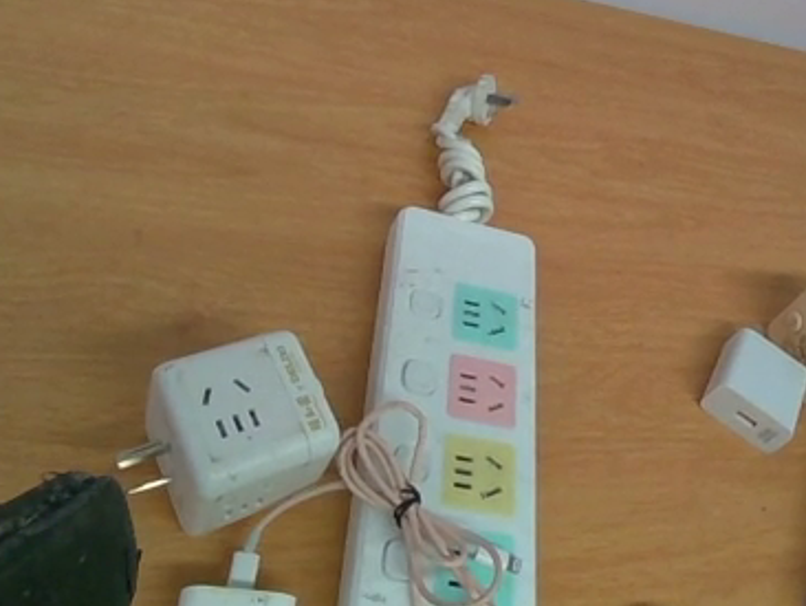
Horizontal direction for moving the white cube adapter to the white power strip? (left/right)
A. left
B. right
-> B
moving the gripper 48 cm forward: do the fingertips end up short of the white power strip?
A. Yes
B. No
-> B
